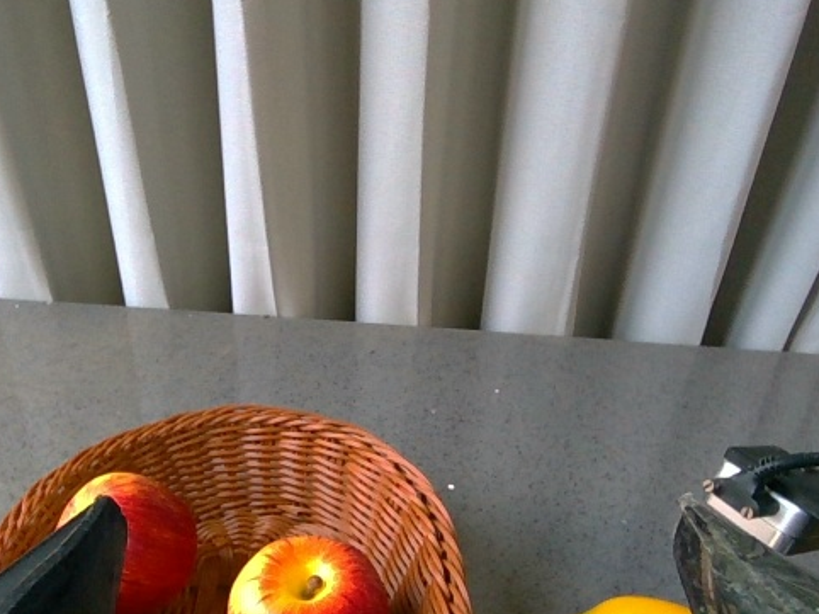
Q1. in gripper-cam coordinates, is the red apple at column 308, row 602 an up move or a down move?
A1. The gripper should go down.

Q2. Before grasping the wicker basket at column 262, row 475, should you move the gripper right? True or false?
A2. false

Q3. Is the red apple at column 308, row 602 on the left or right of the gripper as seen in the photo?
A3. That's left.

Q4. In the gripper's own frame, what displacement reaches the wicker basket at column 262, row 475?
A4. Move the gripper 5.3 centimeters to the left, 20.2 centimeters down and 26.9 centimeters forward.

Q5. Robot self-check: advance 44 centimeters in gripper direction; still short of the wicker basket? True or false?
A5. false

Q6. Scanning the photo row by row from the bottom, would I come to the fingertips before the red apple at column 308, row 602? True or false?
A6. False.

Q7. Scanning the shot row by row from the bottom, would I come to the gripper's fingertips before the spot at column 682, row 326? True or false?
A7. True.

